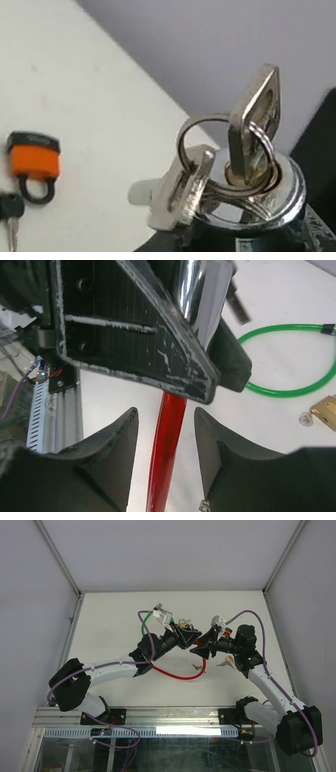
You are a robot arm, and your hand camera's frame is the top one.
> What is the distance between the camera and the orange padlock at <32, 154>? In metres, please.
0.472 m.
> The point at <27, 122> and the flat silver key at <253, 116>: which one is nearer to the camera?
The flat silver key at <253, 116>.
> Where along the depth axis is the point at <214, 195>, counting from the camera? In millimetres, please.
101 mm.
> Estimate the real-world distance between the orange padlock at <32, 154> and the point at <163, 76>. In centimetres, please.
32.0 cm.
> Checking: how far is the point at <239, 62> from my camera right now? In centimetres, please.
68.2 cm.
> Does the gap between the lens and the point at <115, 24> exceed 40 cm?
Yes.
